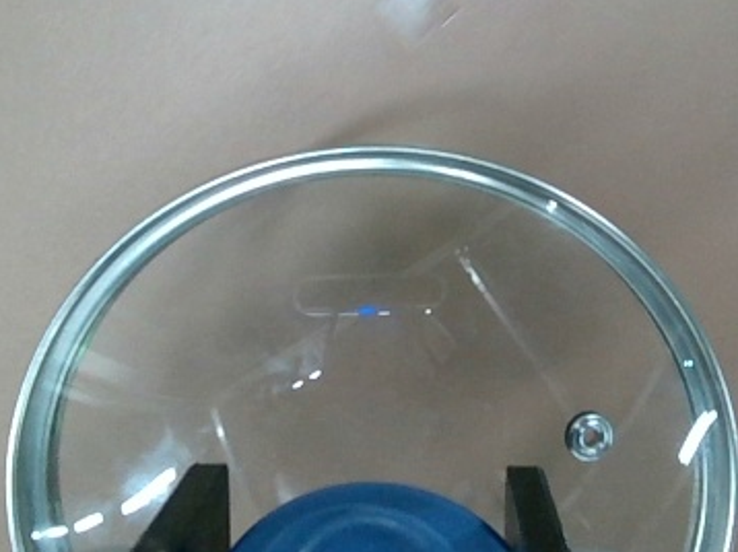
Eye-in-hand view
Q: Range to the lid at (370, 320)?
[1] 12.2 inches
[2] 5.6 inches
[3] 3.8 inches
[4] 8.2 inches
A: 1
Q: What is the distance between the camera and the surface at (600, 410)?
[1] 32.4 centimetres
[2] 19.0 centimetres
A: 1
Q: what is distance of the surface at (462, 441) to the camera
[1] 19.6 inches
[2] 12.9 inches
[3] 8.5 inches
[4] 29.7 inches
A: 2
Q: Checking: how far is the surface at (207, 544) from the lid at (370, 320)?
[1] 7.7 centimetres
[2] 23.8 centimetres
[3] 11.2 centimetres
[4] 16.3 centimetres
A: 4
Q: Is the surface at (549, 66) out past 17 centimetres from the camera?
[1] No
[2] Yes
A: 2
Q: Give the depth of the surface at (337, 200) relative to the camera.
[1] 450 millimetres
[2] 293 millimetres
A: 2
